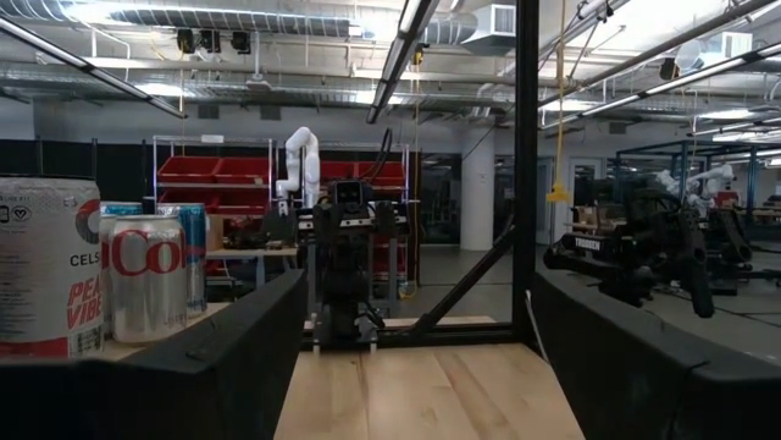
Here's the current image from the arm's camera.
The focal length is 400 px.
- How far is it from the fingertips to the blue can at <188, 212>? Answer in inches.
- 16.9in
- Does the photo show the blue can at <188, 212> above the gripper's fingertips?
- yes
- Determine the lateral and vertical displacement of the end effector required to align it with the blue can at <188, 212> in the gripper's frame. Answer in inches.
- left 9.8in, down 3.5in
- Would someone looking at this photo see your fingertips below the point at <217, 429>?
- no
